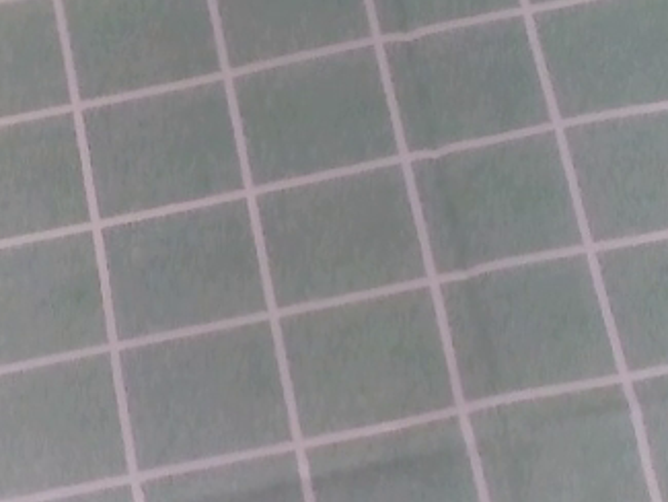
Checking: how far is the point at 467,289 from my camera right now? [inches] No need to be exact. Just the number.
13
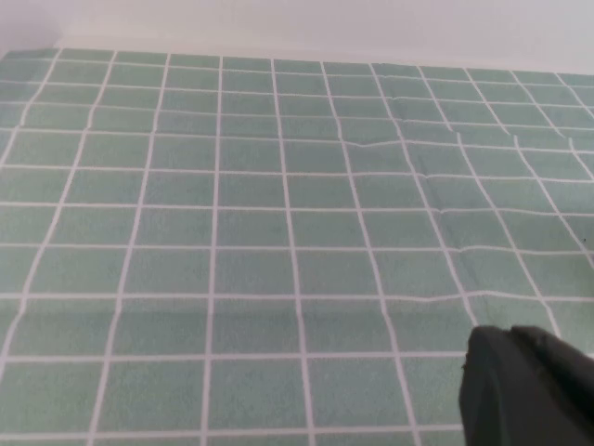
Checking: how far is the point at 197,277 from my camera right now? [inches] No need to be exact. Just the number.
12
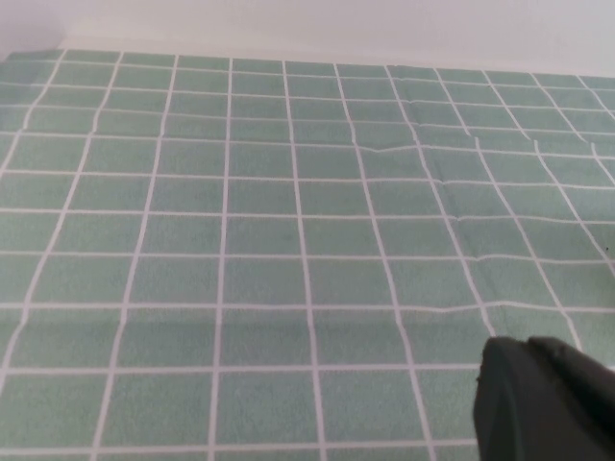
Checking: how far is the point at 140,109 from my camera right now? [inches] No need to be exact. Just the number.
18
